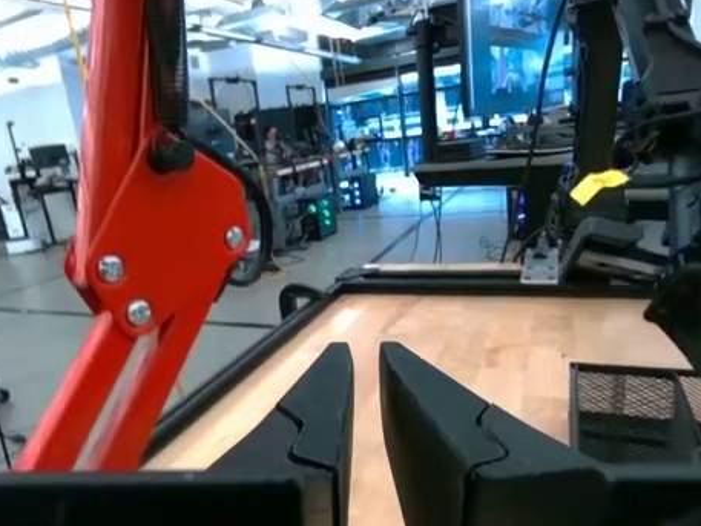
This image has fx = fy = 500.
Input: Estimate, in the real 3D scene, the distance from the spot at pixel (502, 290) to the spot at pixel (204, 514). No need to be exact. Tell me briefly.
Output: Best guess: 30 inches.
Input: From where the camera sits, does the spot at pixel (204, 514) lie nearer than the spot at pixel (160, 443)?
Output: yes
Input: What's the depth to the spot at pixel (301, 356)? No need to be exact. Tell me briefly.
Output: Depth: 24 inches.
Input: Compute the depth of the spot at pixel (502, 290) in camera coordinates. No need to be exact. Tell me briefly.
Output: 29 inches from the camera.
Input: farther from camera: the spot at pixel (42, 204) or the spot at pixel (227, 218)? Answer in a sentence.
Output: It would be the spot at pixel (42, 204).
